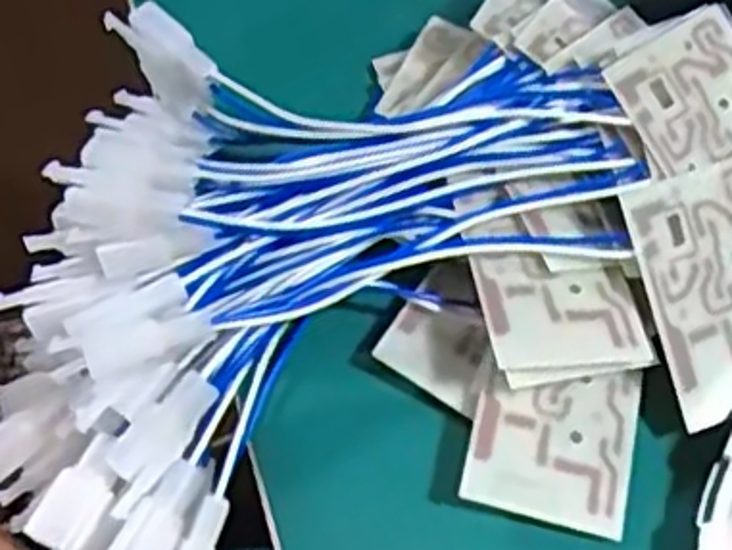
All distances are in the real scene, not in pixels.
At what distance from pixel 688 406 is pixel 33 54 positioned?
975mm

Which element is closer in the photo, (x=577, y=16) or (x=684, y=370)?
(x=684, y=370)

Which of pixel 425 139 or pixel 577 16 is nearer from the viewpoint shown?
pixel 425 139

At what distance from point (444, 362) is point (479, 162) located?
5.2cm

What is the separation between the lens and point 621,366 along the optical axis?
10.35 inches

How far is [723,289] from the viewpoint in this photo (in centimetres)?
26.6

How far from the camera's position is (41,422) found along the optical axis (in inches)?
11.50

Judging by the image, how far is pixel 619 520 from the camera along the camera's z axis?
0.852 ft

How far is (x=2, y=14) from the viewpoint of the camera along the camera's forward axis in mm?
1061

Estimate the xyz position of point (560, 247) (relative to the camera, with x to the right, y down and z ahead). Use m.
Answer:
(0.048, -0.007, 0.268)

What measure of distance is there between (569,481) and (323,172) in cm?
9.9

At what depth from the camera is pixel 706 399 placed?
26.5cm

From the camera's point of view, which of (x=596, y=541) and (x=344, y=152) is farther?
(x=344, y=152)

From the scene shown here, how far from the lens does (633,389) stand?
0.275 meters

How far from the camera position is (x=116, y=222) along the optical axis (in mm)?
278

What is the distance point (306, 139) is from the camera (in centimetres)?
29.1

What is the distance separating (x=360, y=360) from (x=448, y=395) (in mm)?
26

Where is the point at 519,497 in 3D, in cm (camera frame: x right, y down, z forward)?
(3.6, 5.2, 25.9)

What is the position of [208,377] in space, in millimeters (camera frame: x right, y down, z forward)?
(-39, 25, 275)

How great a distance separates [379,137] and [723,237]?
90 millimetres

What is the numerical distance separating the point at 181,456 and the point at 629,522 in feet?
0.361
